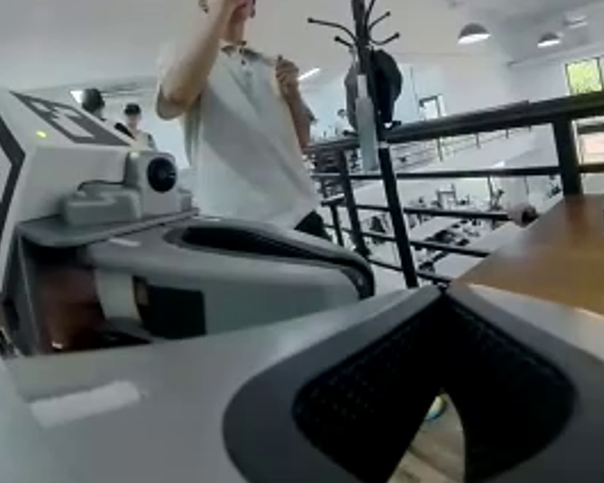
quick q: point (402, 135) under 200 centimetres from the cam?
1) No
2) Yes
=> 2
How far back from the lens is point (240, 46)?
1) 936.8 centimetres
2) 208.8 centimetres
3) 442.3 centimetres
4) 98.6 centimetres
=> 4
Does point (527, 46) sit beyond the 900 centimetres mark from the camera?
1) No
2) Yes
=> 1
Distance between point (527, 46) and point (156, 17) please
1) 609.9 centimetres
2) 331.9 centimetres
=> 1
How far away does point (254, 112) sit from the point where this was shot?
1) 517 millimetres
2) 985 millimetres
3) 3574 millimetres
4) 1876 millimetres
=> 2
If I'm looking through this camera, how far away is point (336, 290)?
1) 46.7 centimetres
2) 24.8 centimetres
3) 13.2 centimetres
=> 3
